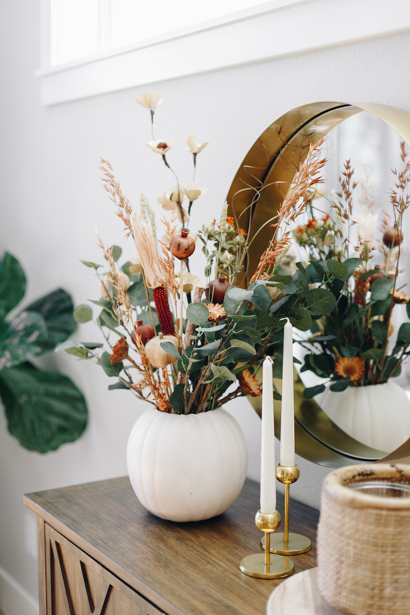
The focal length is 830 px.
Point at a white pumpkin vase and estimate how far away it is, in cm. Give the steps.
Location: (187, 463)
Edges: (127, 460), (247, 464)
Span in pixels = sqrt((247 - 127)**2 + (464 - 460)**2) = 120 px
Real span ~ 19.9 cm
Depth = focal length * real span / span in pixels = 830 * 19.9 / 120 = 137.6 cm
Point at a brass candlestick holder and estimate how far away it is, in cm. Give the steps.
Location: (284, 537)
Edges: (287, 465), (287, 555)
Span in pixels = 555 - 465 = 90 px
Real span ~ 13.9 cm
Depth = focal length * real span / span in pixels = 830 * 13.9 / 90 = 128.2 cm
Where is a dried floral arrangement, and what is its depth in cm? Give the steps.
Location: (197, 325)
Edges: (145, 398), (322, 140)
Span in pixels = sqrt((322 - 145)**2 + (398 - 140)**2) = 313 px
Real span ~ 51.8 cm
Depth = focal length * real span / span in pixels = 830 * 51.8 / 313 = 137.4 cm
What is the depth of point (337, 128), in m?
1.420
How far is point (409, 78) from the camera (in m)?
1.308
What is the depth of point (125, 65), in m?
1.914
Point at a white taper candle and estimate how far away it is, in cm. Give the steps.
Location: (268, 441)
Edges: (266, 357), (268, 512)
Span in pixels = sqrt((268 - 266)**2 + (512 - 357)**2) = 155 px
Real span ~ 21.9 cm
Depth = focal length * real span / span in pixels = 830 * 21.9 / 155 = 117.3 cm
